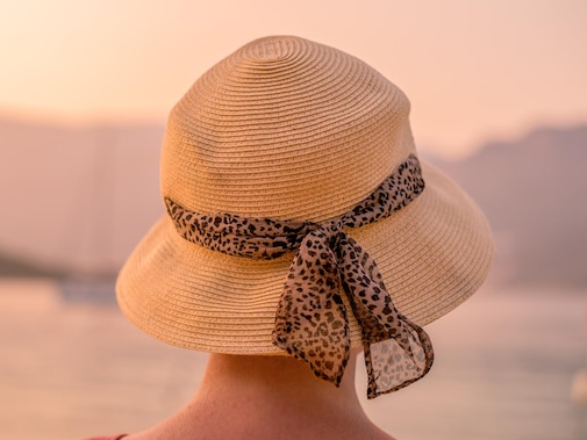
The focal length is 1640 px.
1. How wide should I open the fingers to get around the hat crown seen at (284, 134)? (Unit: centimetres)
18.5 cm
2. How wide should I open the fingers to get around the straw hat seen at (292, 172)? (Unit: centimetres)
24.0 cm
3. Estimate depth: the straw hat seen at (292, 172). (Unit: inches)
47.6 in
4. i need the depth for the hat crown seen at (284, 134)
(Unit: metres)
1.210 m
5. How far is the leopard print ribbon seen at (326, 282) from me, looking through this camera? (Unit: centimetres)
118.7 cm
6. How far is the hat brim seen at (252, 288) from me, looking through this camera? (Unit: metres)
1.227 m
